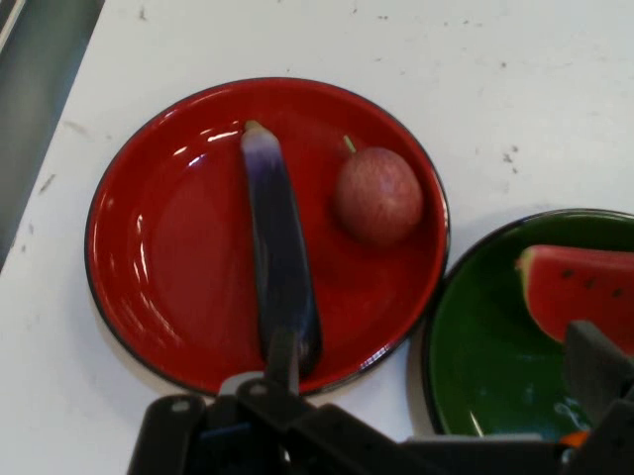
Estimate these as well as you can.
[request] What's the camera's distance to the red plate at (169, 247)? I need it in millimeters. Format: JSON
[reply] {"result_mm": 431}
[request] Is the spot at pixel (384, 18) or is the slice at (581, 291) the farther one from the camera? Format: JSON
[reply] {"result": "spot at pixel (384, 18)"}
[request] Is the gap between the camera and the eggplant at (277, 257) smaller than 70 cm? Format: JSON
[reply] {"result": true}
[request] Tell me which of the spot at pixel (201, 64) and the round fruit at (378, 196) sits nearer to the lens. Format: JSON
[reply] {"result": "round fruit at (378, 196)"}
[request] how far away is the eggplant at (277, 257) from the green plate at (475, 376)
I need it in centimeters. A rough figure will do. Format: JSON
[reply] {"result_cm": 14}
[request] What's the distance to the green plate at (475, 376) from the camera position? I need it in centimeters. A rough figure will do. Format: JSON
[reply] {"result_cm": 38}
